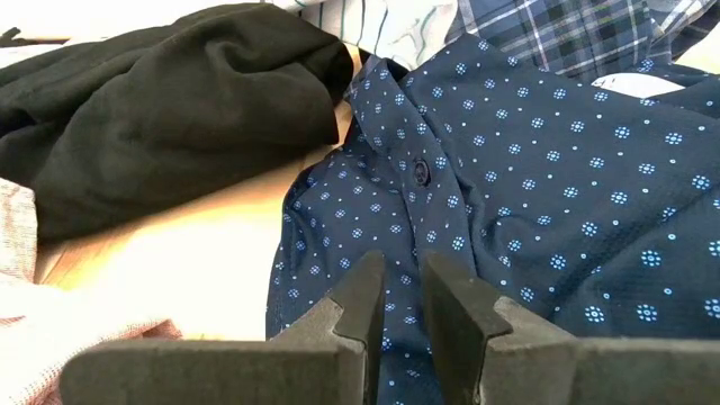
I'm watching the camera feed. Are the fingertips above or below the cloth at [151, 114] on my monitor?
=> Below.
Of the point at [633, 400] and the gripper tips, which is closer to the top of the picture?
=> The gripper tips.
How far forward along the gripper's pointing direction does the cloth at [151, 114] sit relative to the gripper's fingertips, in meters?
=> 0.095 meters.
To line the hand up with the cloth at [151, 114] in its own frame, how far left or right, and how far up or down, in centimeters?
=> Left: 12.0 centimeters and up: 3.3 centimeters.
